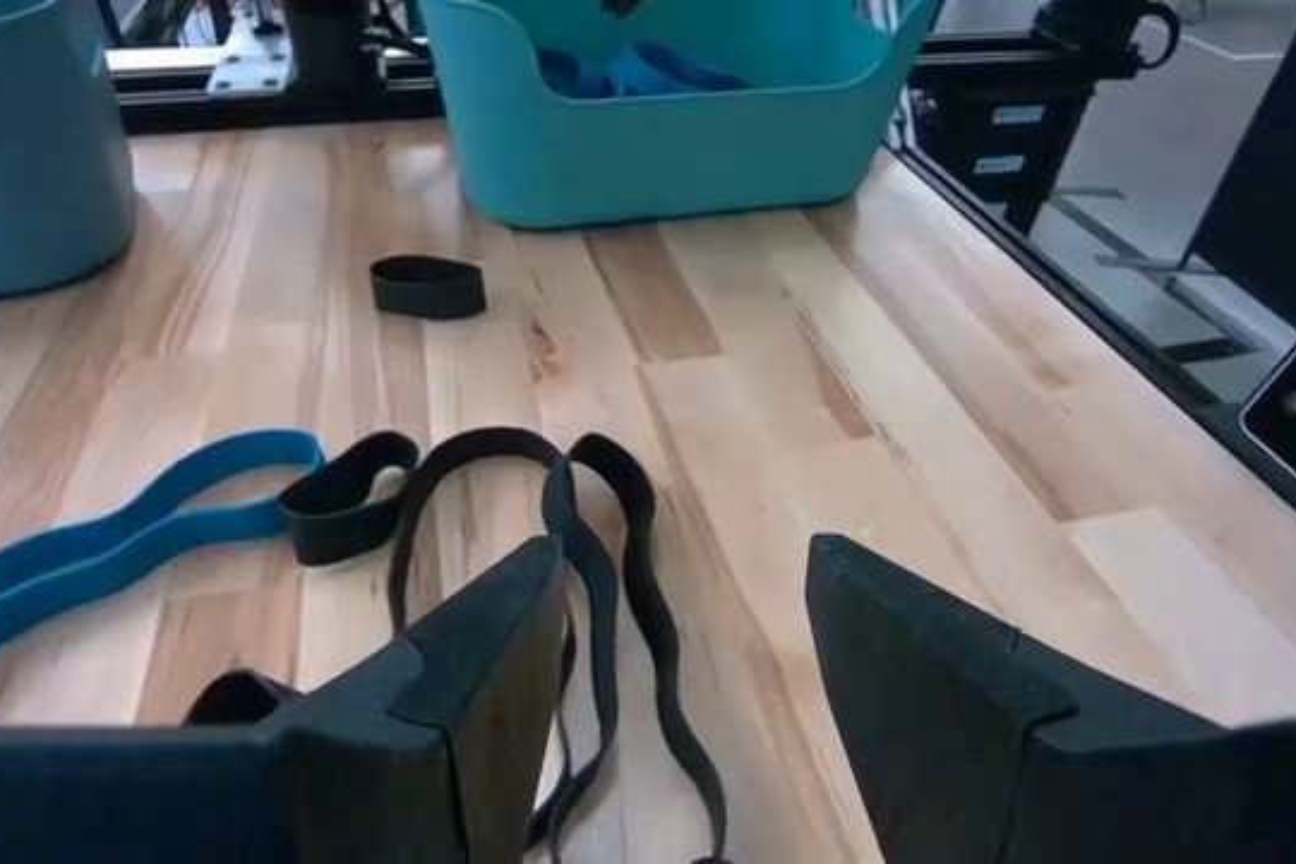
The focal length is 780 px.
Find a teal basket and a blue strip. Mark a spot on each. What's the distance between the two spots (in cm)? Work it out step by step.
Teal basket: at (637, 157), depth ≈ 39.7 cm
Blue strip: at (78, 562), depth ≈ 25.2 cm
Offset across the image ≈ 26.2 cm
Depth offset = 39.7 - 25.2 = 14.5 cm
Distance = √(offset across the image² + depth offset²) = √(26.2² + 14.5²) = 29.9 cm
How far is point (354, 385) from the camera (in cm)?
33.0
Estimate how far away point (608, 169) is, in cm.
40.0
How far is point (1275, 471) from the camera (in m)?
0.295
